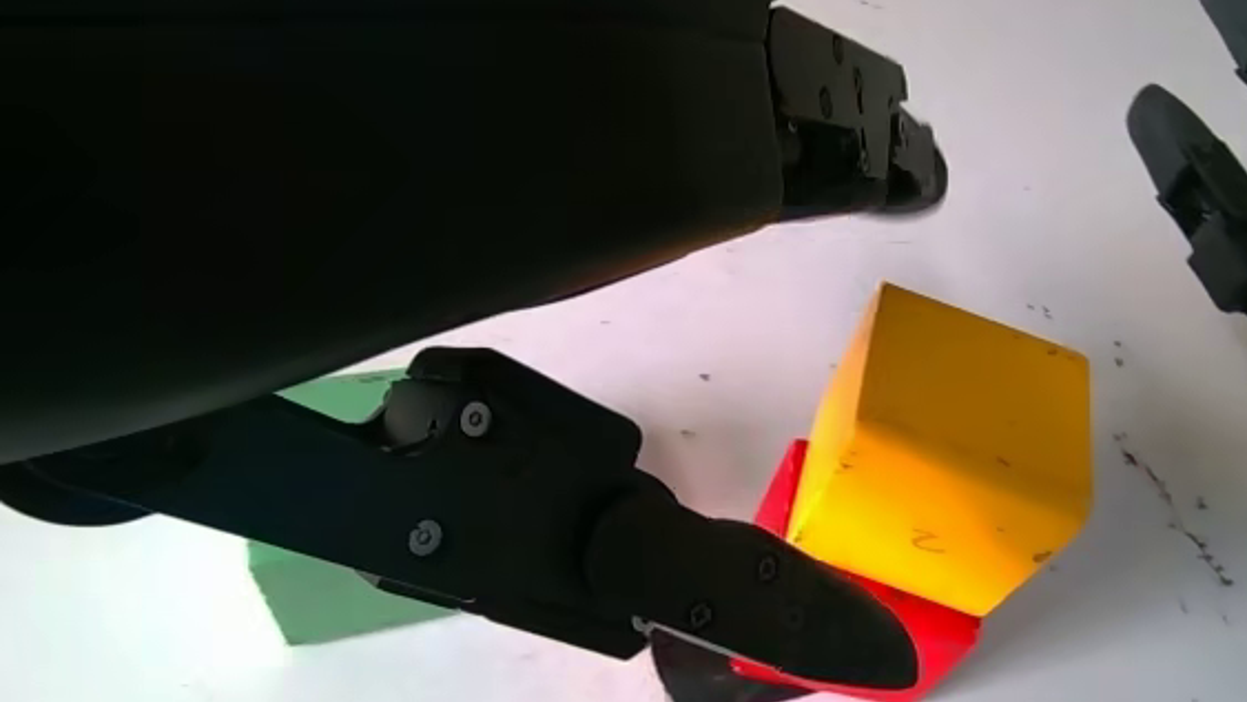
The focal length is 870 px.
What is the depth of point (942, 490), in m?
0.170
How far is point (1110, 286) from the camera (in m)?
0.383
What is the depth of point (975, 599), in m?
0.194
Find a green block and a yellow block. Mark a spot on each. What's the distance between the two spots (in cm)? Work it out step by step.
Green block: at (317, 601), depth ≈ 19.5 cm
Yellow block: at (946, 475), depth ≈ 16.7 cm
Offset across the image ≈ 13.7 cm
Depth offset = 19.5 − 16.7 = 2.8 cm
Straight-line distance = √(offset across the image² + depth offset²) = √(13.7² + 2.8²) = 14.0 cm
